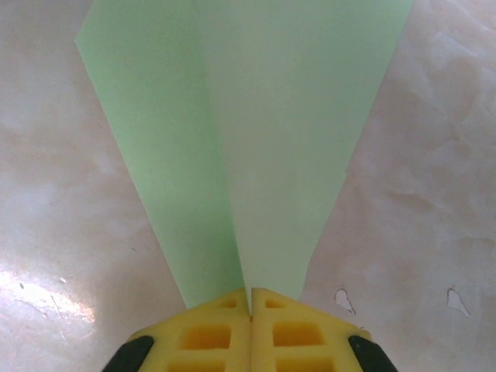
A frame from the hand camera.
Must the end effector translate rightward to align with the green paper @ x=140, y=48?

Nope

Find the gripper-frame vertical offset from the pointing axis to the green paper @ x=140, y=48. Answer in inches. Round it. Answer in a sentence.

Relative to where the jaws point in the wrist view, the green paper @ x=140, y=48 is 3 in up.

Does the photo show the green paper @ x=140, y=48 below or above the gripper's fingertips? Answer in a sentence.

In the photo, the green paper @ x=140, y=48 is above the gripper's fingertips.

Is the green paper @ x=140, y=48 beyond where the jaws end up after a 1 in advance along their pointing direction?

Yep

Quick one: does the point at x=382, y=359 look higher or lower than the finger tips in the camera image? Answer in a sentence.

The point at x=382, y=359 is lower in the camera image.

